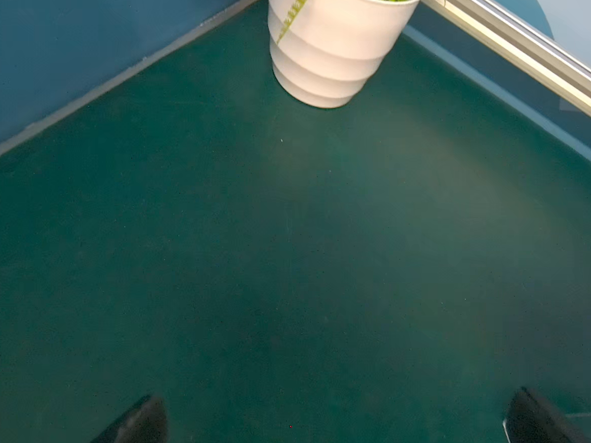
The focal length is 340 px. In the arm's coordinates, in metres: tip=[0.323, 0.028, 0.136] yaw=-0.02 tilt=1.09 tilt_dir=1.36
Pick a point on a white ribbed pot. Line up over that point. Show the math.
White ribbed pot: pixel (345, 29)
Going straight down, the gripper lands at: (262, 415)
Error right in the image: about 0.017 m
Error up in the image: about 0.211 m
Image right, in the arm's axes = (cos(yaw), sin(yaw)) = (cos(-0.02), sin(-0.02)) = (1.000, -0.020)
Image up, in the arm's axes = (-sin(yaw), cos(yaw)) = (0.020, 1.000)
Move = error right * image right + error up * image up = 0.017 * (1.000, -0.020) + 0.211 * (0.020, 1.000) = (0.021, 0.211) m
New position = tip + move = (0.323, 0.028) + (0.021, 0.211) = (0.344, 0.239) m
Distance to move = sqrt(0.021^2 + 0.211^2) = 0.212 m
Lined up before moving (within 0.02 m)? 0.212 >= 0.02, so no
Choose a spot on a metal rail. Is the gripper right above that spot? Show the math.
Metal rail: pixel (480, 16)
Going straight down, the gripper lands at: (262, 415)
Error right in the image: about 0.185 m
Error up in the image: about 0.351 m
Image right, in the arm's axes = (cos(yaw), sin(yaw)) = (cos(-0.02), sin(-0.02)) = (1.000, -0.020)
Image up, in the arm's axes = (-sin(yaw), cos(yaw)) = (0.020, 1.000)
Move = error right * image right + error up * image up = 0.185 * (1.000, -0.020) + 0.351 * (0.020, 1.000) = (0.192, 0.347) m
New position = tip + move = (0.323, 0.028) + (0.192, 0.347) = (0.515, 0.375) m
Distance to move = sqrt(0.192^2 + 0.347^2) = 0.397 m
Lined up (within 0.02 m)? 0.397 >= 0.02, so no
